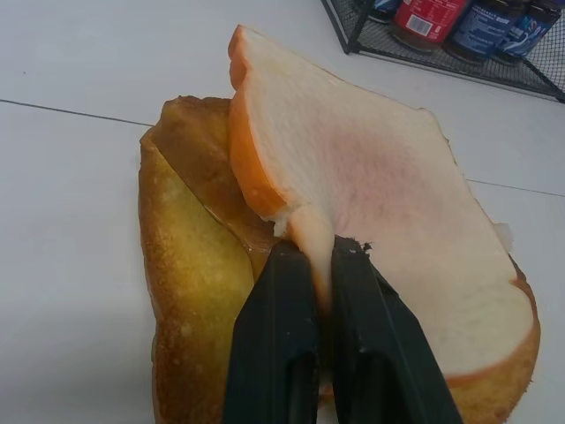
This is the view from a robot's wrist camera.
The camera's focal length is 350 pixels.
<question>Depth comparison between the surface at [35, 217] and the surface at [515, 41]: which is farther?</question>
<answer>surface at [515, 41]</answer>
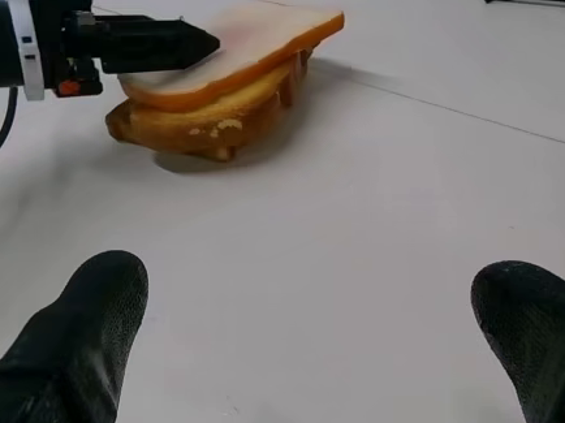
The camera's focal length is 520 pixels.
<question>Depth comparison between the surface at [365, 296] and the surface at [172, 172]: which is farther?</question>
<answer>surface at [172, 172]</answer>
